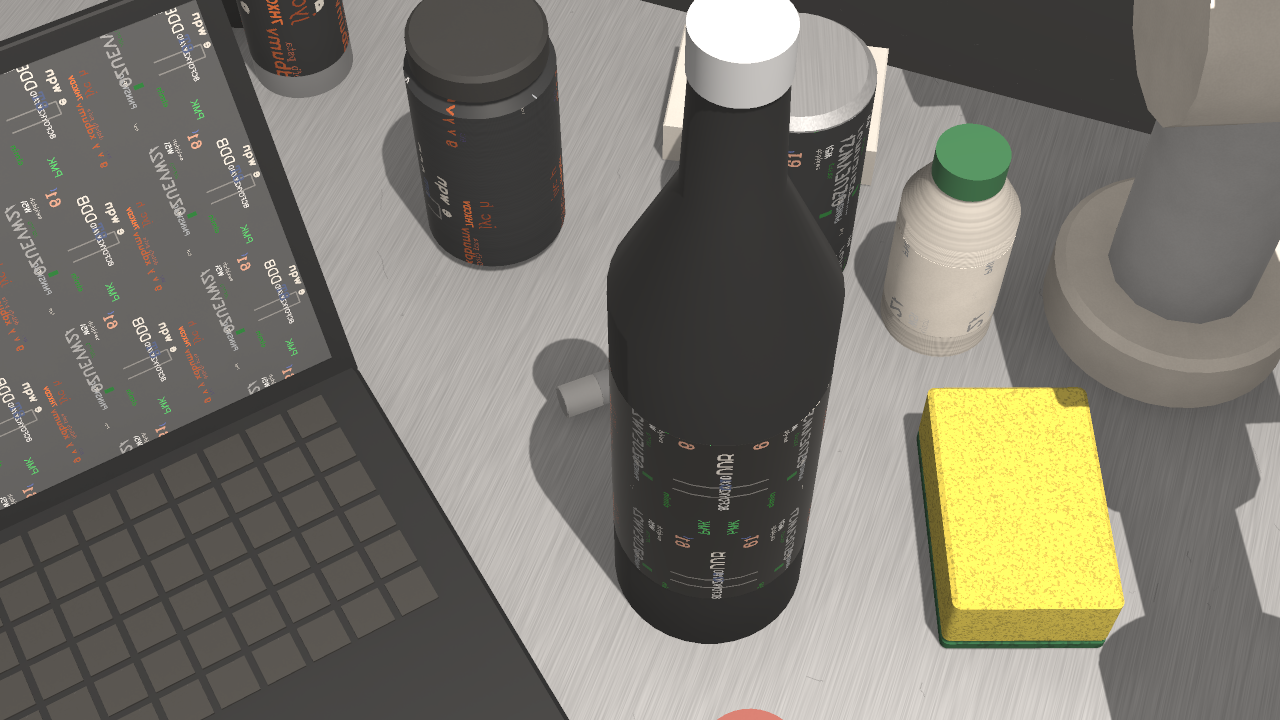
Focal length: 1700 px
(1) The spot at pixel [210, 516] farther than the spot at pixel [825, 269] by?
A) 17 cm
B) 33 cm
Solution: A) 17 cm
(2) The spot at pixel [309, 575] farther than the bottle @ [721, 346] by?
A) 16 cm
B) 11 cm
C) 7 cm
Solution: A) 16 cm
(3) how far apart the sponge @ [1017, 519] and the jar @ [486, 126]
A) 89 cm
B) 26 cm
C) 48 cm
D) 14 cm
Solution: B) 26 cm
(4) Compute the depth of the spot at pixel [350, 365] in camera coordinates.
A) 73 cm
B) 36 cm
Solution: A) 73 cm
(5) How far into the scene is the sponge @ [1017, 519], counting from the camera?
A) 33 cm
B) 66 cm
Solution: B) 66 cm
(6) Calculate the distance from the spot at pixel [759, 605] to the bottle @ [721, 346].
A) 25 cm
B) 37 cm
C) 18 cm
Solution: C) 18 cm
